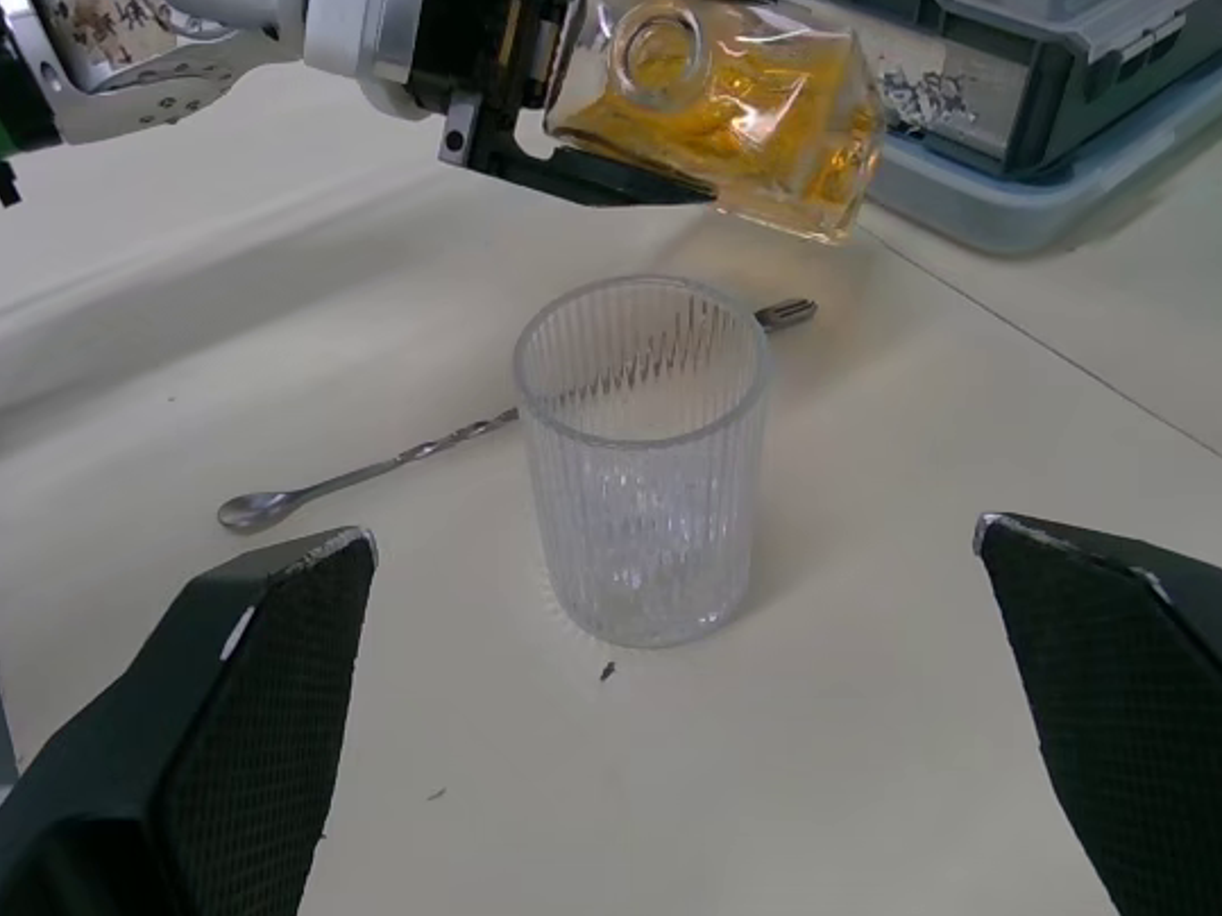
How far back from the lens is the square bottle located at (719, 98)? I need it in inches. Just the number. 9.3
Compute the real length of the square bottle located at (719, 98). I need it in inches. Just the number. 3.5
